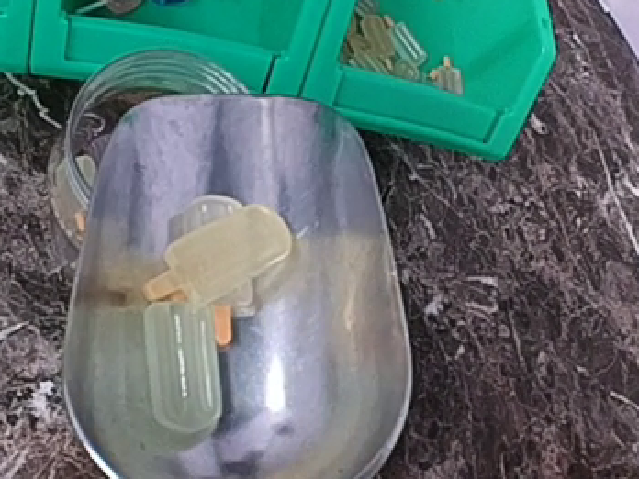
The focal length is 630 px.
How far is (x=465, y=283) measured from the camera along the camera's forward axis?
369 mm

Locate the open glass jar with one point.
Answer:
(101,116)

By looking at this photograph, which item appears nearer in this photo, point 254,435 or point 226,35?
point 254,435

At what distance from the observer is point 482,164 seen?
39.6 centimetres

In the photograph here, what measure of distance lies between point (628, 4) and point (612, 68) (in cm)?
8.8

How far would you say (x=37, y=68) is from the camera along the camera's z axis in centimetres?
24.2

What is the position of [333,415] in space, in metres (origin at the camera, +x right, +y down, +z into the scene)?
(0.003, 0.031, 0.107)

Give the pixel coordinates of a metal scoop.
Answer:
(232, 331)

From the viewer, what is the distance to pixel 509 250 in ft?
1.27

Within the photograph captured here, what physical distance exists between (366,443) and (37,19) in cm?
21.6

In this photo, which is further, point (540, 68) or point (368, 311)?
point (540, 68)

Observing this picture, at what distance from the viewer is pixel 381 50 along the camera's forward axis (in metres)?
0.34

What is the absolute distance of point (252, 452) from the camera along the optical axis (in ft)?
0.34

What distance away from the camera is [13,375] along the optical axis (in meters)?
0.26

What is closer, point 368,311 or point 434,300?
point 368,311

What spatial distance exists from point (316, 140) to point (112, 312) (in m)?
0.06

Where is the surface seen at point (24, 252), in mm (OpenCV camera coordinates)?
(-139, 6, 276)

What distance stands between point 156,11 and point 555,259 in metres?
0.29

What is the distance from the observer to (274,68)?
10.32 inches
